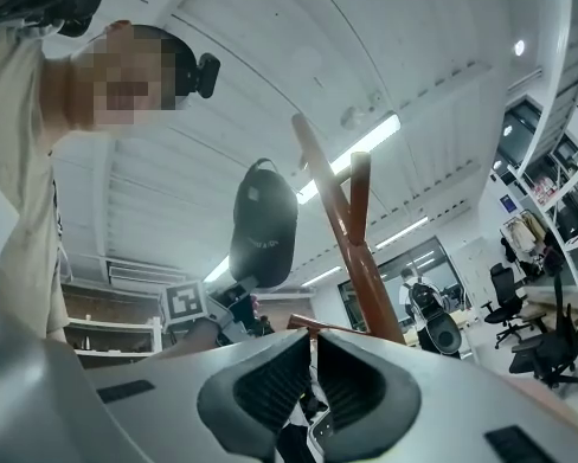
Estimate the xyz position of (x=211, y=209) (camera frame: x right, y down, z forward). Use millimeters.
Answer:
(-953, -278, 2142)

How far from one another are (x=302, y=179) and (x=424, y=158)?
177.0 cm

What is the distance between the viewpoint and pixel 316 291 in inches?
212.18

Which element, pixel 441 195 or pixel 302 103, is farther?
pixel 441 195

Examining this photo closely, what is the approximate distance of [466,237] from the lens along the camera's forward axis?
3206 mm

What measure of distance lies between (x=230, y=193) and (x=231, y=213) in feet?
1.18

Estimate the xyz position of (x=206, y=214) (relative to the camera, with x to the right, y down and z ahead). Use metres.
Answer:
(-1.049, -0.215, 2.214)

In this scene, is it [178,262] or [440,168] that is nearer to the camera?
[440,168]

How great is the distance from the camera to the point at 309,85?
1198 mm

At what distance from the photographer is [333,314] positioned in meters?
4.84

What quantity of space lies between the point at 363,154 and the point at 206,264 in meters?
3.58

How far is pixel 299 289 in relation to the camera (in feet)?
16.70

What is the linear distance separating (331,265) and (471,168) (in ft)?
12.21

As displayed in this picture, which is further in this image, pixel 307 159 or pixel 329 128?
pixel 329 128

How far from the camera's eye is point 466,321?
1.48 metres

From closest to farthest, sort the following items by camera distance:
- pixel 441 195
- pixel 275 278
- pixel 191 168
1. pixel 275 278
2. pixel 191 168
3. pixel 441 195

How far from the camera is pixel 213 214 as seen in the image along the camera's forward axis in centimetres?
223.9

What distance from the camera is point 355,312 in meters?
4.50

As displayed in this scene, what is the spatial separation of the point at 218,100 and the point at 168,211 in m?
1.43

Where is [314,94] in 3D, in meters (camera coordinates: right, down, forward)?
(0.175, -1.127, 1.257)

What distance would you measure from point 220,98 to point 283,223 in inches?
53.85

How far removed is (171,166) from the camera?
1.55 metres

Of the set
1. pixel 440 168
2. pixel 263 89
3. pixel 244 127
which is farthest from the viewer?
pixel 440 168
